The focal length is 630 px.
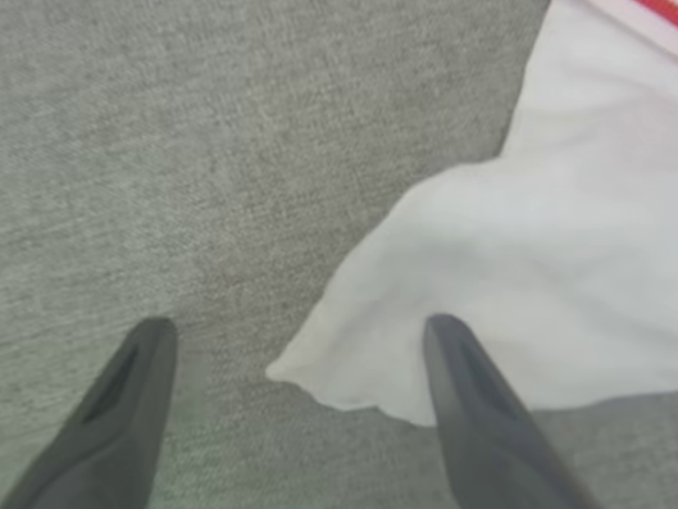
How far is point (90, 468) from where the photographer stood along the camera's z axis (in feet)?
0.233

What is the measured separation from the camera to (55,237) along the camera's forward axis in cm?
12.4

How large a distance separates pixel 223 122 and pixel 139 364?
5.9cm

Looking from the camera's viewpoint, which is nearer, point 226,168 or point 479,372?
point 479,372

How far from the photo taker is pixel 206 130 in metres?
0.128

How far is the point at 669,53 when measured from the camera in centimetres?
12.8

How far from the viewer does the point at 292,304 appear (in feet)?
0.400

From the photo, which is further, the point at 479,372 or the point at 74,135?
the point at 74,135

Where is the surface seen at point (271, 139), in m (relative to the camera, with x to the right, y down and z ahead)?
(-0.014, -0.023, 0.128)

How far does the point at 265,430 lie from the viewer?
4.67 inches

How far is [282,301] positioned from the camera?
12.2 cm

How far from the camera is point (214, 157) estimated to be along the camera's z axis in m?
0.127

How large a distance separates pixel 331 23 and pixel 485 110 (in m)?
0.037

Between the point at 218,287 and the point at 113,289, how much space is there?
21mm

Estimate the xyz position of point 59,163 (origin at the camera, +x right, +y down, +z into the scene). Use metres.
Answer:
(-0.057, -0.018, 0.127)

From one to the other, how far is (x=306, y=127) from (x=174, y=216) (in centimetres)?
3.2

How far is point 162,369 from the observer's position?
9.2 centimetres

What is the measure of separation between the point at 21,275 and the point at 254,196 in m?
0.049

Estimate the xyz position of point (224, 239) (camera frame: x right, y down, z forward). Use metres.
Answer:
(-0.023, -0.003, 0.124)

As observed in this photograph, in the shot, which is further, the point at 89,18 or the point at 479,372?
the point at 89,18

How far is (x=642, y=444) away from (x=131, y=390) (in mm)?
97
